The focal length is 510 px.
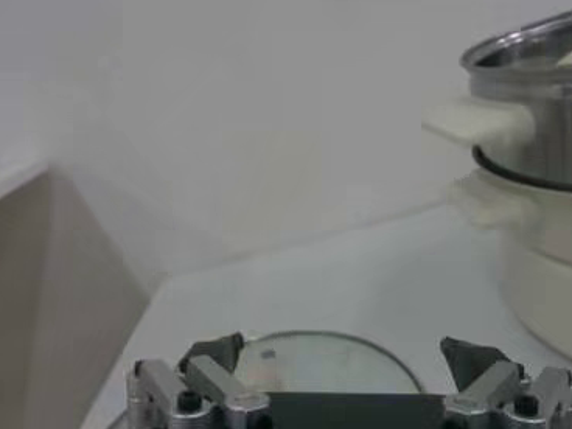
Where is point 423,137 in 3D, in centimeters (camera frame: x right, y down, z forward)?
(17.8, -9.9, 64.8)

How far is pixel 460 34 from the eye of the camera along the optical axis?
0.599 m

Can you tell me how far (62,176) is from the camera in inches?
27.92

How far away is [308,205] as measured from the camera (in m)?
0.697

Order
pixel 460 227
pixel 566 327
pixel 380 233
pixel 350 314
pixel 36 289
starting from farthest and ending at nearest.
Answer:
pixel 36 289, pixel 380 233, pixel 460 227, pixel 350 314, pixel 566 327

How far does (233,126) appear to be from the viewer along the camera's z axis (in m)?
0.664

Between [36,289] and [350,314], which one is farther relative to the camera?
[36,289]

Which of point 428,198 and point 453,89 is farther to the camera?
point 428,198

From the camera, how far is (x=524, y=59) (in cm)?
43.4

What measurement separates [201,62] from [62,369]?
0.532 metres

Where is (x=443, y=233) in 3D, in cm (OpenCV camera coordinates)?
(19.0, 2.3, 60.1)

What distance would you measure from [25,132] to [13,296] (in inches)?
9.99

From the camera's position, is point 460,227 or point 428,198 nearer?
point 460,227

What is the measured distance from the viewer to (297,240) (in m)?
0.712

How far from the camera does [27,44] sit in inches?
25.52

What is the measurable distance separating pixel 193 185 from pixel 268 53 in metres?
0.201

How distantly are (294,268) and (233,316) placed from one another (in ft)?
0.339

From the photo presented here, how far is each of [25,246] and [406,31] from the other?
0.596 meters

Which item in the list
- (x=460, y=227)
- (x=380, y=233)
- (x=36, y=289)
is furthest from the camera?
(x=36, y=289)

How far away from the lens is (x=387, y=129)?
0.649 m

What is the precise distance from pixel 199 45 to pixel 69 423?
2.147ft

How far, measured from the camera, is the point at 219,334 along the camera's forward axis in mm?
555

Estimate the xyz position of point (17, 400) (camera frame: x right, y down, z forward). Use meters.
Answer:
(-0.434, 0.302, 0.857)
